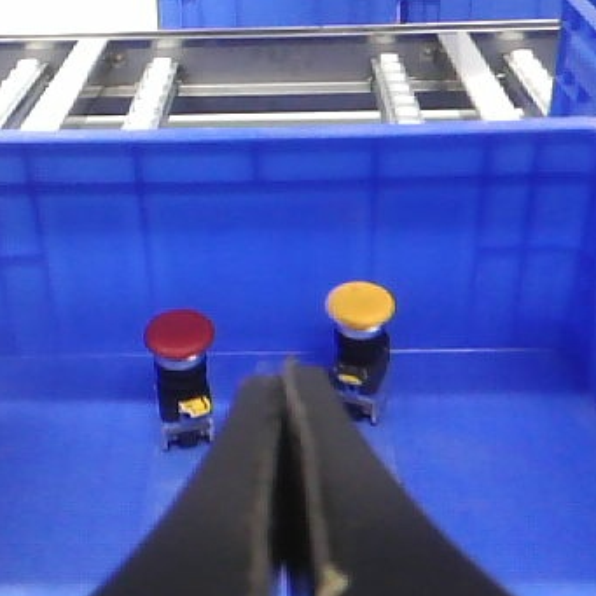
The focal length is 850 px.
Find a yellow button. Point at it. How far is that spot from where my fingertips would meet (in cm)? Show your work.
Where the fingertips would meet: pixel (284, 436), depth ≈ 11.7 cm
Yellow button: pixel (360, 304), depth ≈ 47.4 cm
Ahead = object depth - fingertip depth = 47.4 - 11.7 = 35.7 cm
Right of the fingertips ≈ 4.5 cm
Down from the fingertips ≈ 2.4 cm
Distance = sqrt(ahead^2 + right^2 + down^2) = sqrt(35.7^2 + 4.5^2 + 2.4^2) = 36.1 cm
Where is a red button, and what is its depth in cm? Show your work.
Pixel: (180, 334)
Edge pixels: (145, 334), (214, 334)
Size in the image = 214 - 145 = 69 px
Actual size ≈ 3.7 cm
Distance = focal length * actual size / size in the image = 850 * 3.7 / 69 = 45.6 cm
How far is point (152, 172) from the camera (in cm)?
49.7
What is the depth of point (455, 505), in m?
0.443
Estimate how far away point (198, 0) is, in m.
1.457
